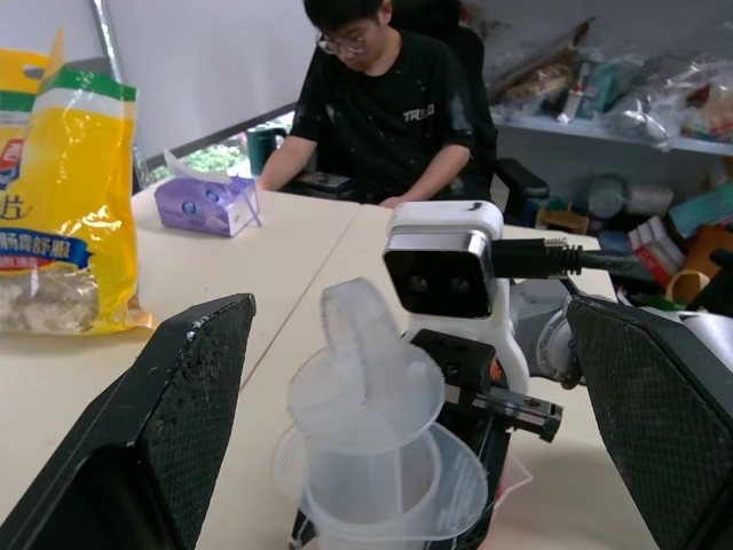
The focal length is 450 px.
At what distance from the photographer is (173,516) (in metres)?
0.064

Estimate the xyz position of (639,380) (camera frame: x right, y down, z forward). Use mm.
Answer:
(46, 17, 75)

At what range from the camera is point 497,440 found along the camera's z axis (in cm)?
18.4

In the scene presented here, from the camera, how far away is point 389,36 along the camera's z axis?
1.042 metres

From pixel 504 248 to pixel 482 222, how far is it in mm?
13

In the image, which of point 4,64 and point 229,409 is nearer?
point 229,409

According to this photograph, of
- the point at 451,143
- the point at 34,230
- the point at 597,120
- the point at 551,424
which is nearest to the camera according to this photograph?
the point at 551,424

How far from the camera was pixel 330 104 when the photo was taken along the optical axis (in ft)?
3.784

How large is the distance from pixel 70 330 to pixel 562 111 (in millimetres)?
1475

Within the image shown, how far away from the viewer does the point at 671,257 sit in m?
1.383

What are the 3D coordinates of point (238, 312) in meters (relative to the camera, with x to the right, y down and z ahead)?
(-0.026, 0.007, 0.093)

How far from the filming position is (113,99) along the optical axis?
1.492 ft

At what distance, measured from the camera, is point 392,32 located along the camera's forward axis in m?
1.050

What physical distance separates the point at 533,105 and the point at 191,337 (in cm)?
159.3

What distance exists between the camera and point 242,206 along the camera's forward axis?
2.174 feet

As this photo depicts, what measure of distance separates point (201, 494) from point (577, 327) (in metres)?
0.081

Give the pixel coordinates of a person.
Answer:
[385, 103]
